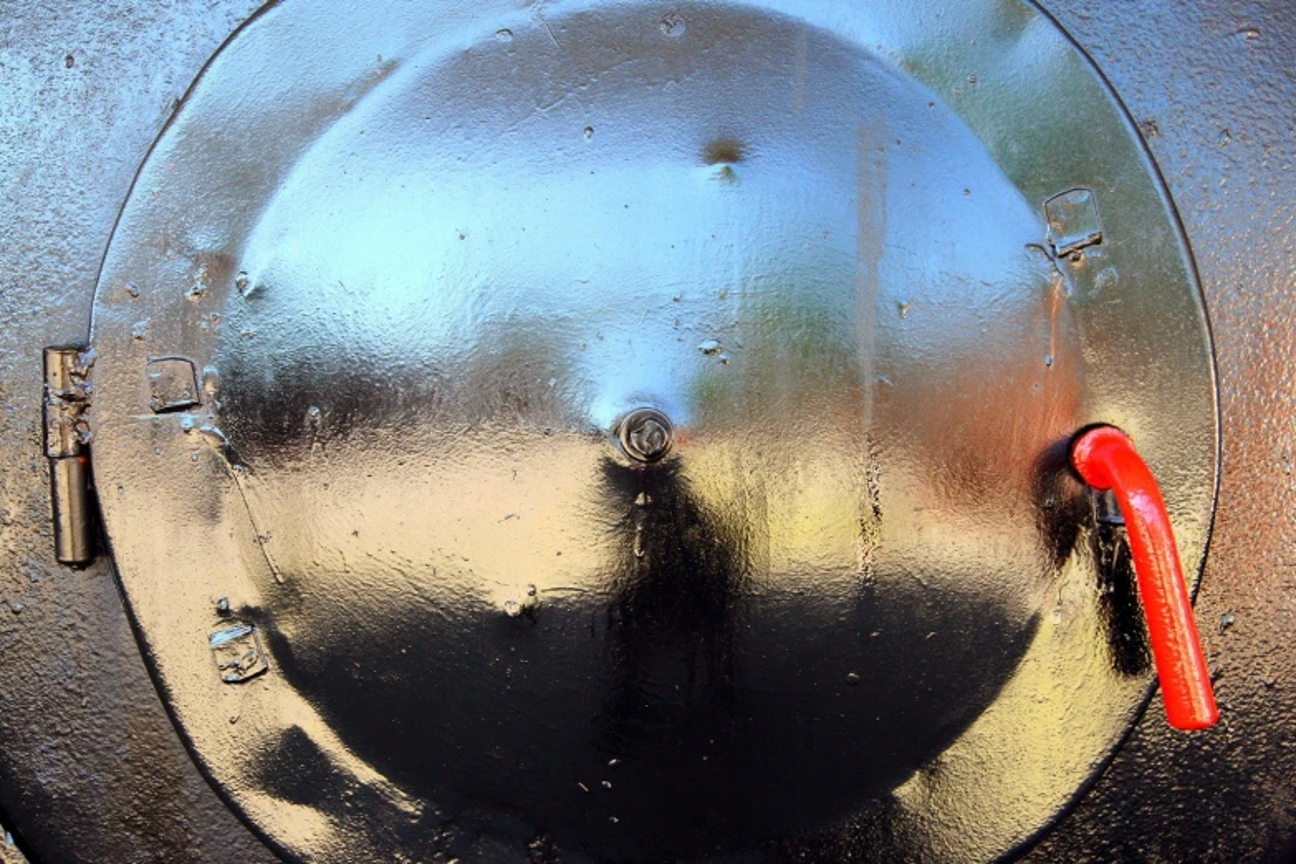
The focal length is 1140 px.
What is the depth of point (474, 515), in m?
0.486
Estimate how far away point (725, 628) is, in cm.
49.0
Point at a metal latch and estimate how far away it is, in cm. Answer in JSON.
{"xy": [70, 451], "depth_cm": 51.6}
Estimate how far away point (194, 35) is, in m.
0.532
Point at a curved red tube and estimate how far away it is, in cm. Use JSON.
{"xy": [1154, 571], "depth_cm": 46.1}
